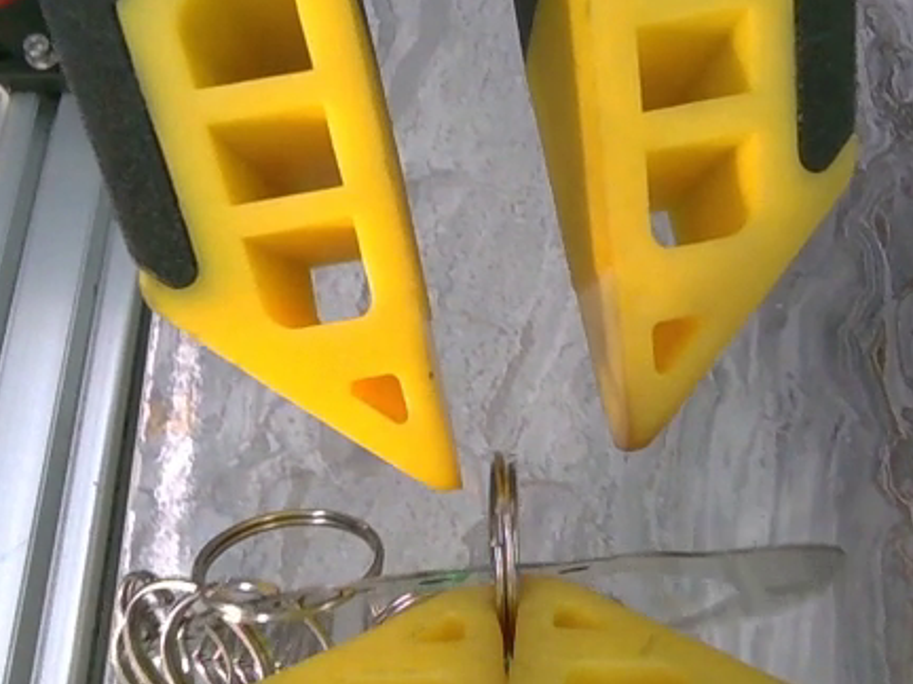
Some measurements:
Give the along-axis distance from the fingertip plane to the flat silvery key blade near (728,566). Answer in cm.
13.5 cm
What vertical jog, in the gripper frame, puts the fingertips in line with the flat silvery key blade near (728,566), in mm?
115 mm down
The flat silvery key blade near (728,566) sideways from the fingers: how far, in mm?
74 mm to the right
